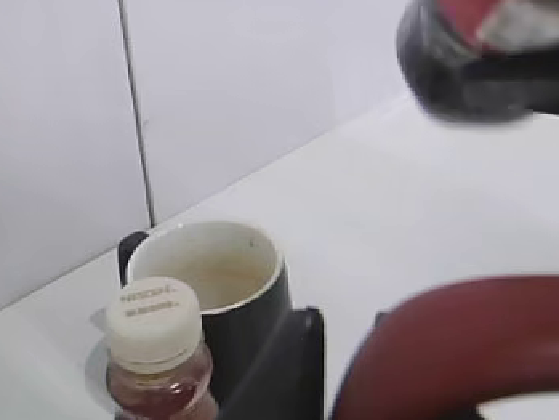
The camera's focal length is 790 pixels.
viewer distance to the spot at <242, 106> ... 24.9 inches
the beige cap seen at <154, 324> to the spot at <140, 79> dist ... 12.1 inches
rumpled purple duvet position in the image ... Not found
